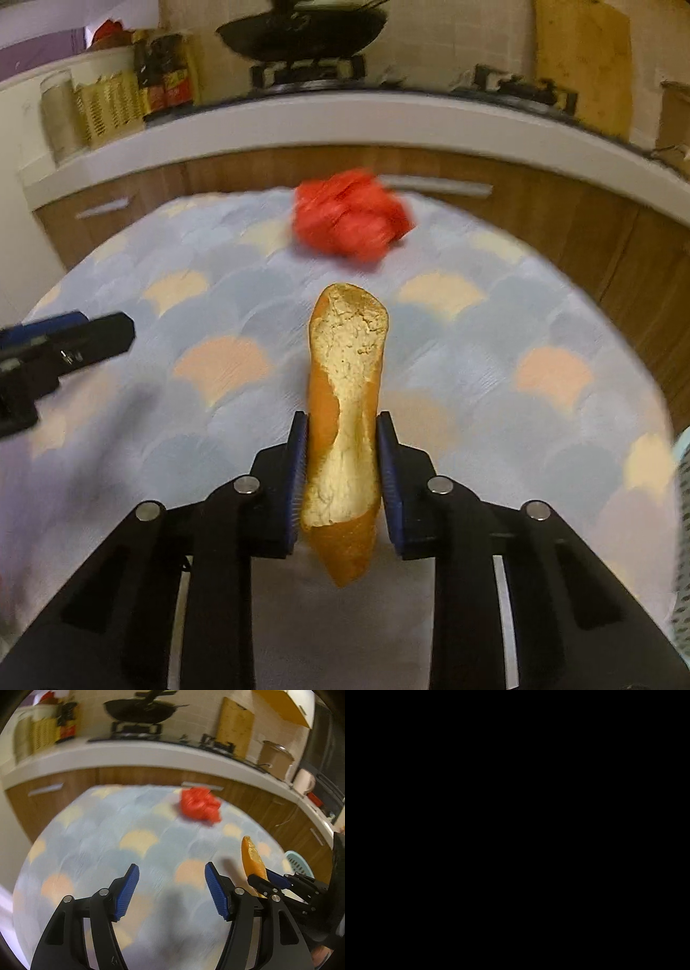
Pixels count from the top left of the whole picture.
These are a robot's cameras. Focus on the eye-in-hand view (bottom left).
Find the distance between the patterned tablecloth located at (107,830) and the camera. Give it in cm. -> 19.5 cm
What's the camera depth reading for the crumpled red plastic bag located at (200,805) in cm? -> 24.0 cm
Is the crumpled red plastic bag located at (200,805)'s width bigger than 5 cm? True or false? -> True
